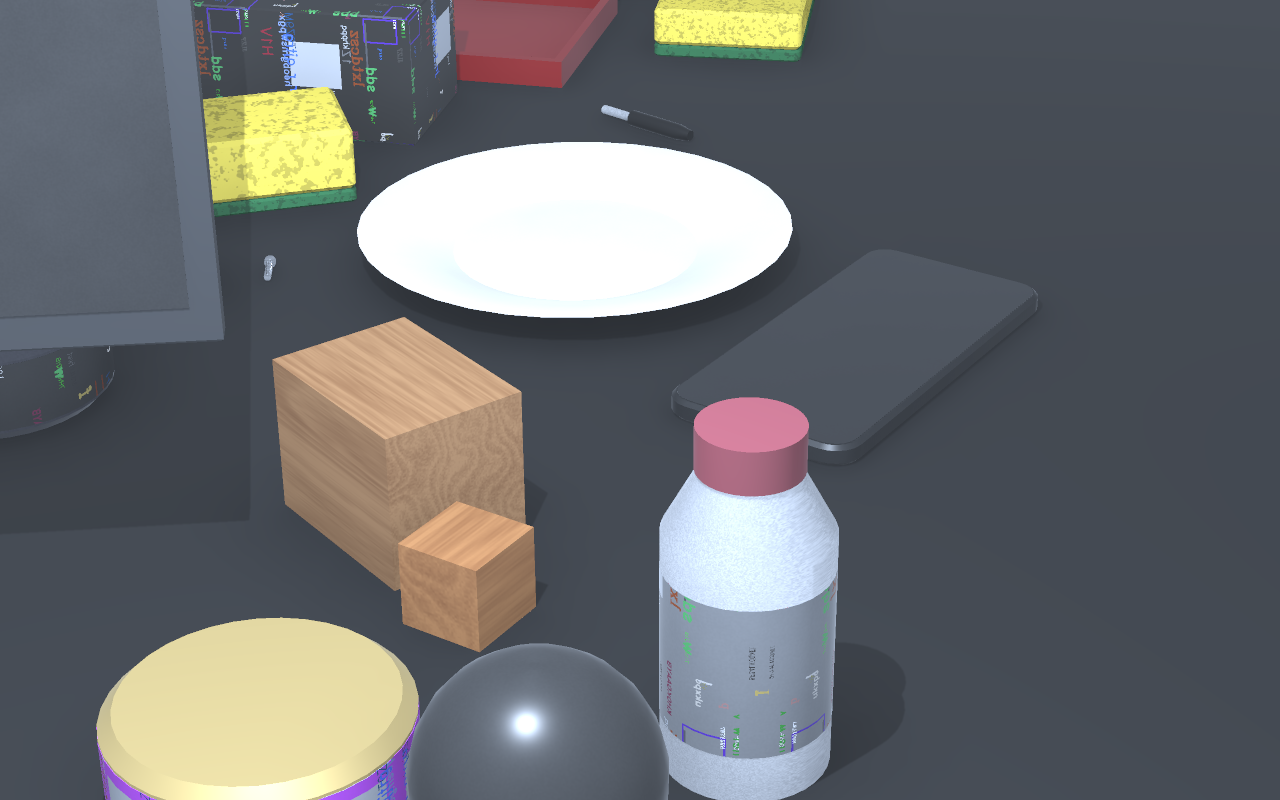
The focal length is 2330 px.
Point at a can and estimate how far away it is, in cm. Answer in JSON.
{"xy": [261, 717], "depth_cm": 61.2}
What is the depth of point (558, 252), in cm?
94.6
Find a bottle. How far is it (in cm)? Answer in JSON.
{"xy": [748, 608], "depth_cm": 60.5}
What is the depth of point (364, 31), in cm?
103.8
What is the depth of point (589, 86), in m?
1.126
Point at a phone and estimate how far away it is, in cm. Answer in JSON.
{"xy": [865, 348], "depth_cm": 85.9}
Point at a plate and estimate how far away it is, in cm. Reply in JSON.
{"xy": [574, 229], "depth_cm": 96.6}
